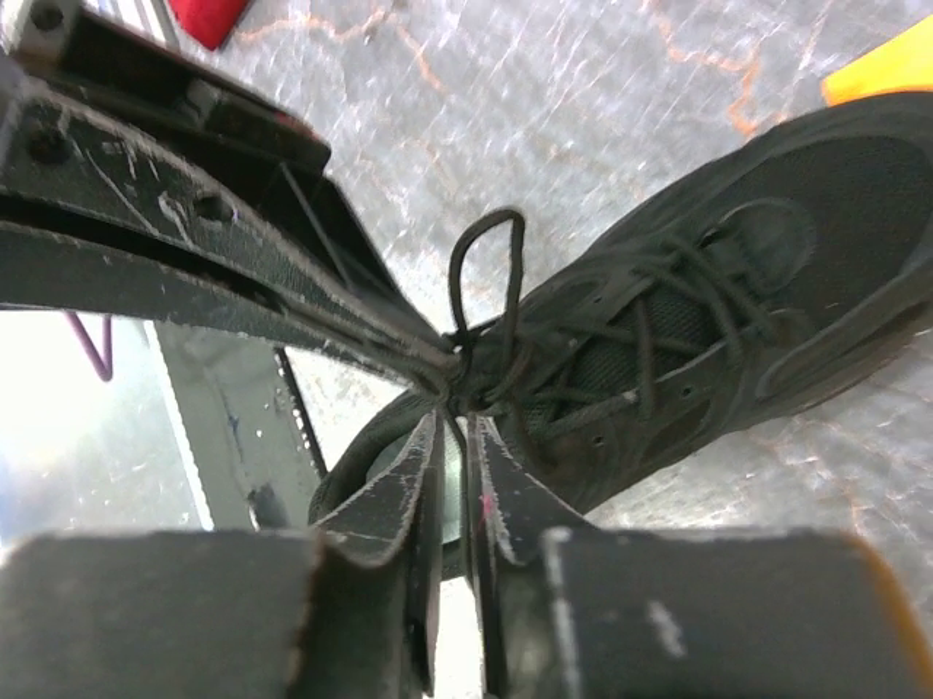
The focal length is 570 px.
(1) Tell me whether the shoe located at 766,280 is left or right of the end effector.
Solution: It's right for the shoe located at 766,280.
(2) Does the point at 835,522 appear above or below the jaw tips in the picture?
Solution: In the picture, the point at 835,522 is below the jaw tips.
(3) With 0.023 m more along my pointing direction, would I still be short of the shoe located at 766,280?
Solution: yes
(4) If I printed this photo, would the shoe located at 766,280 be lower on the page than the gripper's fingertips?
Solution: No.
